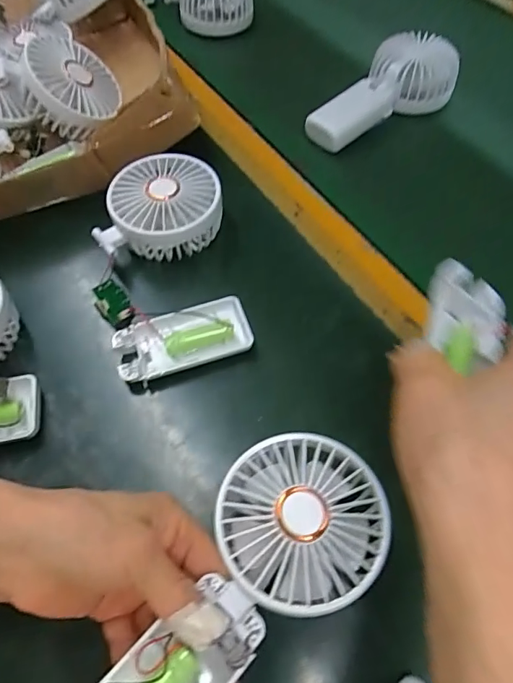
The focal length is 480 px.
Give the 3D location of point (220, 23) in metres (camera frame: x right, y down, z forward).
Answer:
(-0.043, -0.380, 0.576)

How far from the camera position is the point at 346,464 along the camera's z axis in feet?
0.851

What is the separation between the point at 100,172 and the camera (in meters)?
0.406

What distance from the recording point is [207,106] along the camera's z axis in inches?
19.88

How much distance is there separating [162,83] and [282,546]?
0.353 m

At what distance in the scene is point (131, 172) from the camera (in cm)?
38.7

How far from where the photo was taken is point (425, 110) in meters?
0.500

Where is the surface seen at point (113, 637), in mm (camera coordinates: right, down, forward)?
(-72, 149, 243)

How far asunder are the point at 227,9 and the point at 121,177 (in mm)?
330

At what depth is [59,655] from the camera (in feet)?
0.855

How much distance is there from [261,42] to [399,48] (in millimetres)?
183

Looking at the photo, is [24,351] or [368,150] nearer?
[24,351]

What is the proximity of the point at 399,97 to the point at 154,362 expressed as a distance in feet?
1.219

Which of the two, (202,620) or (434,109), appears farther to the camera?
(434,109)

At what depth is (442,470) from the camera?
0.520 feet

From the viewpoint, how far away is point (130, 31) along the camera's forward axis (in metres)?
0.566

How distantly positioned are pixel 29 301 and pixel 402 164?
0.374 m

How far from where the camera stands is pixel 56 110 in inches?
16.62

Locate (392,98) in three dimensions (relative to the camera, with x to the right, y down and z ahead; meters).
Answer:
(0.136, -0.242, 0.481)

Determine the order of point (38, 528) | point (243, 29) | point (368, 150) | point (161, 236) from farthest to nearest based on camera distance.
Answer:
point (243, 29)
point (368, 150)
point (161, 236)
point (38, 528)

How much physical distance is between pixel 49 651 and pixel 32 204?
1.072ft

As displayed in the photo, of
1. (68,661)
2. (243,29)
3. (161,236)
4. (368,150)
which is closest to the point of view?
(68,661)

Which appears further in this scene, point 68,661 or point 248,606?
point 68,661
